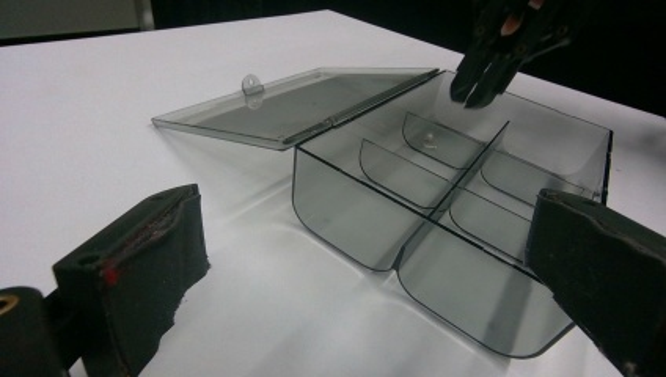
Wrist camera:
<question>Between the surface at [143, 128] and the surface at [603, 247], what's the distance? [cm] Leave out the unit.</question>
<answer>24.3</answer>
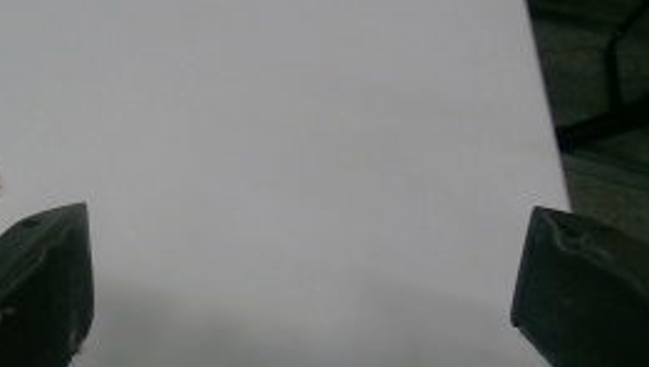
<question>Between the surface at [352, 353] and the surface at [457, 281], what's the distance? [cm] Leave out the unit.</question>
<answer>4.1</answer>
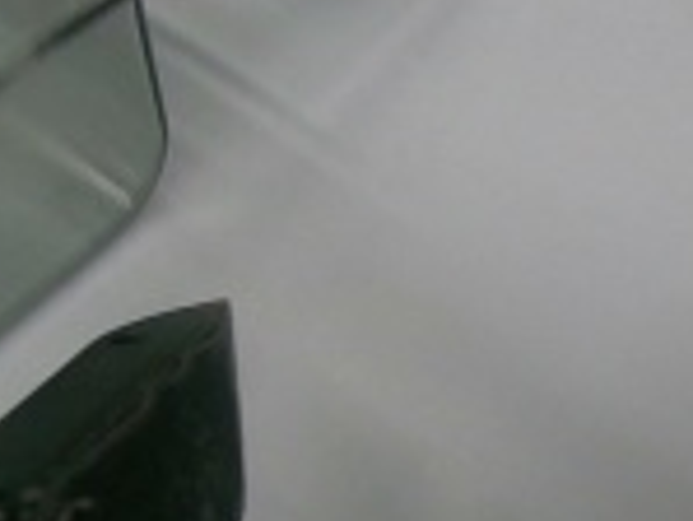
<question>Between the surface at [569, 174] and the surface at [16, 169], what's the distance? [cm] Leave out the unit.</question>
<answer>9.7</answer>
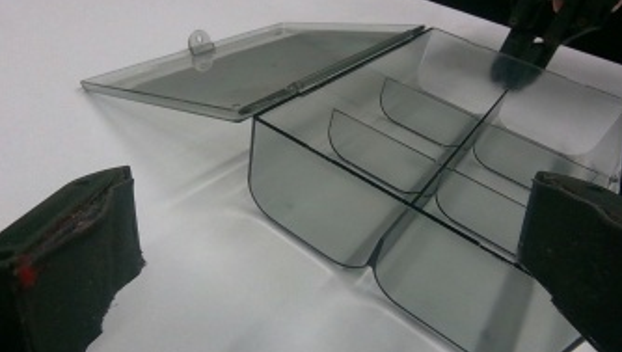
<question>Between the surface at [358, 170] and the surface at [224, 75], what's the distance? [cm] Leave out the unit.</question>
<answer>10.8</answer>
